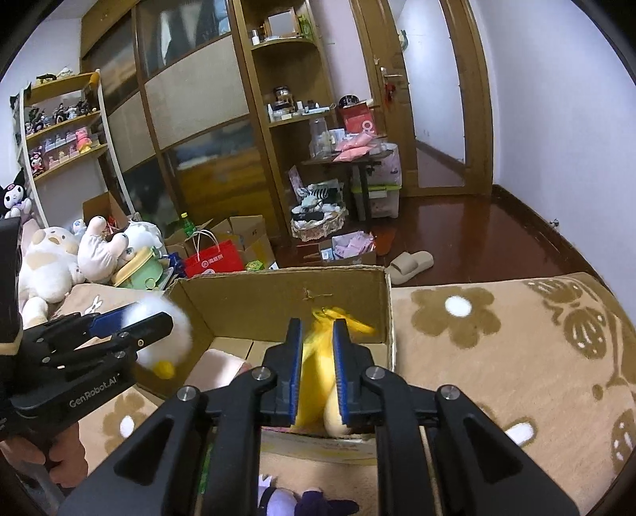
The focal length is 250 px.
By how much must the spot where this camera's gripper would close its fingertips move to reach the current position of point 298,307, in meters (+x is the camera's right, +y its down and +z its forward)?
(-0.020, 0.008, 0.121)

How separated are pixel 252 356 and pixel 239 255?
795mm

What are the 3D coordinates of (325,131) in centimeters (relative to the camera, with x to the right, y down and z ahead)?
(4.2, -62.5, 103.6)

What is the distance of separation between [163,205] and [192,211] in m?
0.315

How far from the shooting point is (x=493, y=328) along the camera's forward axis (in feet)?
0.745

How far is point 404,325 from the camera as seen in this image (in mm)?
276

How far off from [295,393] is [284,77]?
4.897ft

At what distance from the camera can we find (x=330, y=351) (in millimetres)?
109

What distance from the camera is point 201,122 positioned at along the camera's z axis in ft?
3.422

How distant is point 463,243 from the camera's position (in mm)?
1174

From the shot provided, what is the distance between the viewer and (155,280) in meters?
0.803

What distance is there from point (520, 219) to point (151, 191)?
2643 mm

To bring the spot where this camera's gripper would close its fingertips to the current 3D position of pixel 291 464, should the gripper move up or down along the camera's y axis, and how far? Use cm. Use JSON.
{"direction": "down", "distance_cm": 14.7}

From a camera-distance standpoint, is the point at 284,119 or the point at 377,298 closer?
the point at 377,298

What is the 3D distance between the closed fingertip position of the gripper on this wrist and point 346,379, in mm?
53

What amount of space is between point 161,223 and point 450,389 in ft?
6.495

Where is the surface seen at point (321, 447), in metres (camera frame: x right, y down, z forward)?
(0.003, 0.111, 0.117)

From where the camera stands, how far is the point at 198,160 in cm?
126.5

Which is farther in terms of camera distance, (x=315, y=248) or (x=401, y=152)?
(x=401, y=152)

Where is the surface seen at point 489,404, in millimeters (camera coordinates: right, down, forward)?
(164, 134, 161)

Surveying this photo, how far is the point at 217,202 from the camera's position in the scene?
1397mm

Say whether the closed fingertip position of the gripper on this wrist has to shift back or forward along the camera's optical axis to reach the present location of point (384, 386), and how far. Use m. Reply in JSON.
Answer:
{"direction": "back", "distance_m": 0.060}

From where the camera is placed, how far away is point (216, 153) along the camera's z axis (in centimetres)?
123.8

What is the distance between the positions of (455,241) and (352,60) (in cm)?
134.6

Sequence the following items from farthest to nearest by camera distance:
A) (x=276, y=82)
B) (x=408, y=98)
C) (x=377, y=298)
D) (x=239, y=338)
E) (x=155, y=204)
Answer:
(x=155, y=204), (x=408, y=98), (x=276, y=82), (x=239, y=338), (x=377, y=298)

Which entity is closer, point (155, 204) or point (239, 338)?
point (239, 338)

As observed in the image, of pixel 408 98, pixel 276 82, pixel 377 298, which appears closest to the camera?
pixel 377 298
